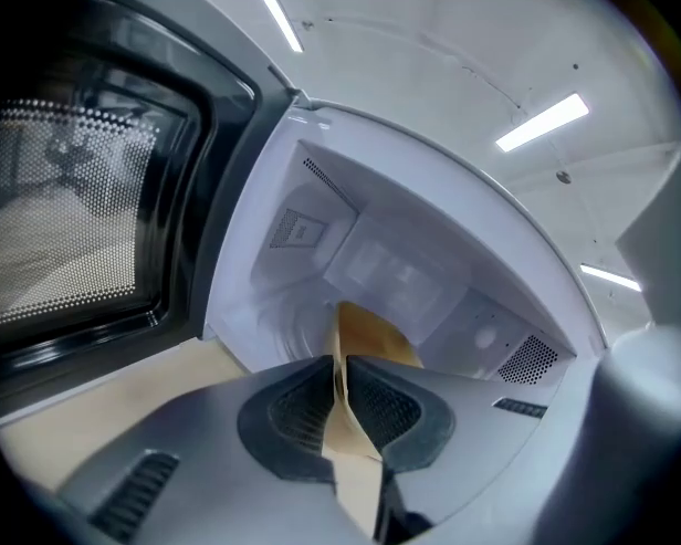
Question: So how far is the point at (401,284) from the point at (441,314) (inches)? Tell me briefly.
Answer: Measured in 3D, the distance from the point at (401,284) to the point at (441,314) is 4.3 inches.

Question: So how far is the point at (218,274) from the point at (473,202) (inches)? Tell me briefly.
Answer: Measured in 3D, the distance from the point at (218,274) to the point at (473,202) is 7.5 inches.

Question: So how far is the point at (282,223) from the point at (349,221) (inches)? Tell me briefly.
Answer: Measured in 3D, the distance from the point at (282,223) to the point at (349,221) is 6.9 inches.

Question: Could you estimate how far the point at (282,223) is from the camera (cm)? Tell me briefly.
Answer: The camera sees the point at (282,223) at a depth of 18.5 centimetres.

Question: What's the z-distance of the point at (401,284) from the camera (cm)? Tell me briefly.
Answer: The z-distance from the camera to the point at (401,284) is 34.3 centimetres.

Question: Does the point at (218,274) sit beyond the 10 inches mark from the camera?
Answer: no

